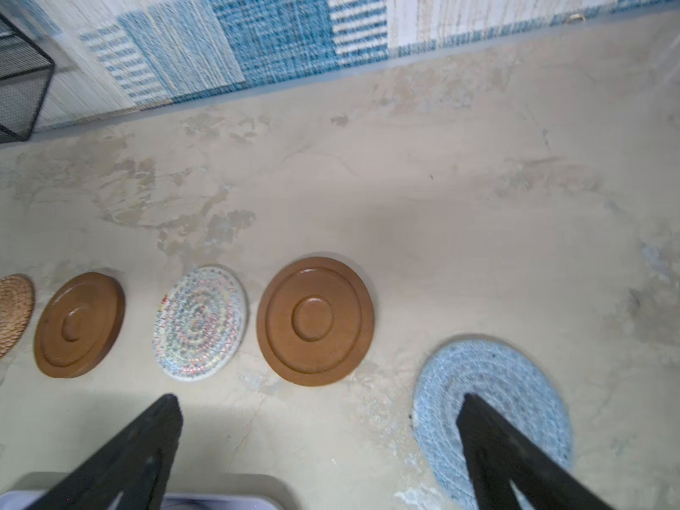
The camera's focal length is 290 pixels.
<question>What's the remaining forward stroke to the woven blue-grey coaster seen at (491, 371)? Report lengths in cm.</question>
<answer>9.4 cm</answer>
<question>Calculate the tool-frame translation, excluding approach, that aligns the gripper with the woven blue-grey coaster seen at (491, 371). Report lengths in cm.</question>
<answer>13.3 cm to the right; 8.8 cm down</answer>
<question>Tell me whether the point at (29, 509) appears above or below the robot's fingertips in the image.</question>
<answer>below</answer>
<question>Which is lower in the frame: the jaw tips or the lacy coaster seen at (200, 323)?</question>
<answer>the jaw tips</answer>
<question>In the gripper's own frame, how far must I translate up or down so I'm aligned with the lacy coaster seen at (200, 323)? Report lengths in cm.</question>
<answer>10.4 cm down</answer>
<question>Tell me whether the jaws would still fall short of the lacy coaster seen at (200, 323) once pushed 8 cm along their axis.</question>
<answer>yes</answer>
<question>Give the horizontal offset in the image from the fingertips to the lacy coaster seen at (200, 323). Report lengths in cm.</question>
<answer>11.7 cm to the left</answer>
